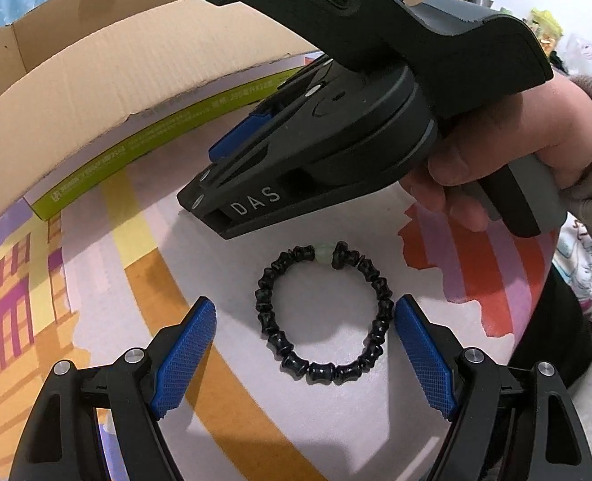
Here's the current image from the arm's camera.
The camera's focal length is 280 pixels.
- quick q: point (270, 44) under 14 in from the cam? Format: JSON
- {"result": true}
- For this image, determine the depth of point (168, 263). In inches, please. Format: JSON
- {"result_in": 5.6}
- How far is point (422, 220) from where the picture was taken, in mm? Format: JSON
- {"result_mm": 152}
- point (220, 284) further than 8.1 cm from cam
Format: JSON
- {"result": true}
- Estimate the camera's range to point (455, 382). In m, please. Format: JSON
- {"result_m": 0.064}
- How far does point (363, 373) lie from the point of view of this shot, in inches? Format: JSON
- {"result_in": 4.1}
